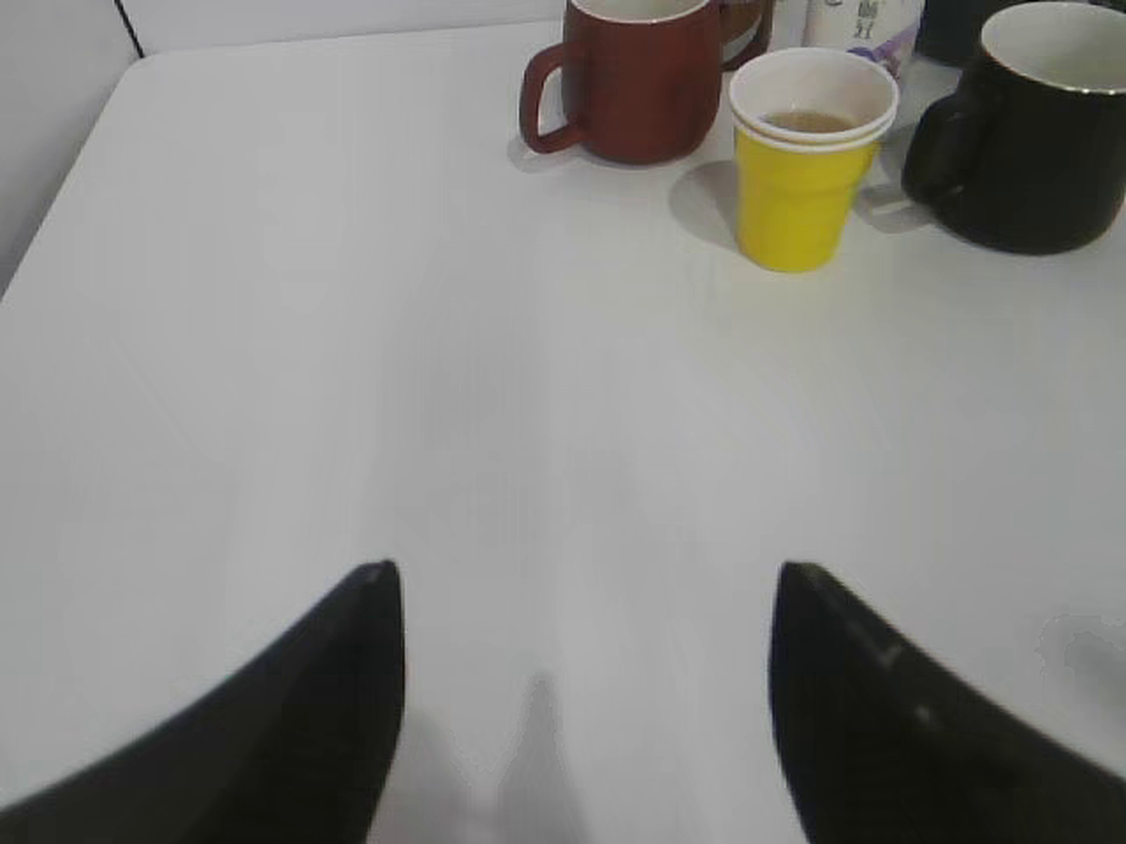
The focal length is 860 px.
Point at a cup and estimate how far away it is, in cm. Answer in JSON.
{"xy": [799, 174], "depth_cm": 37.2}
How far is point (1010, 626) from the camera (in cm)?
29.5
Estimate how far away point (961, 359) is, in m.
0.376
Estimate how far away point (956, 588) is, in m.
0.305
